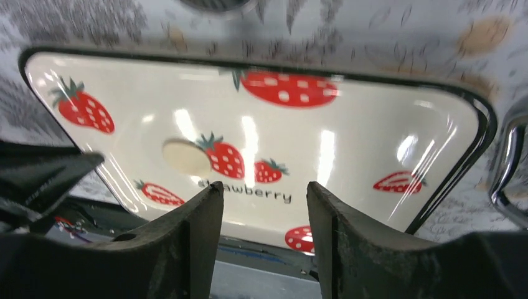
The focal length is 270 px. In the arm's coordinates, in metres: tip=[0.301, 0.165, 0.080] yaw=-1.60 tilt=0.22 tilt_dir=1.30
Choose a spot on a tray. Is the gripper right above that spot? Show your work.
Tray: at (193, 123)
Going straight down, the gripper lands at: (287, 103)
Error right in the image ≈ -0.082 m
Error up in the image ≈ -0.033 m
Image right, in the arm's axes = (cos(yaw), sin(yaw)) = (cos(-1.60), sin(-1.60)) = (-0.029, -1.000)
Image up, in the arm's axes = (-sin(yaw), cos(yaw)) = (1.000, -0.029)
Move = error right * image right + error up * image up = -0.082 * (-0.029, -1.000) + (-0.033) * (1.000, -0.029) = (-0.031, 0.083) m
Target = tip + move = (0.301, 0.165) + (-0.031, 0.083) = (0.270, 0.248) m
Length of the move = sqrt((-0.031)^2 + 0.083^2) = 0.089 m
Lined up (within 0.02 m)? 0.089 >= 0.02, so no
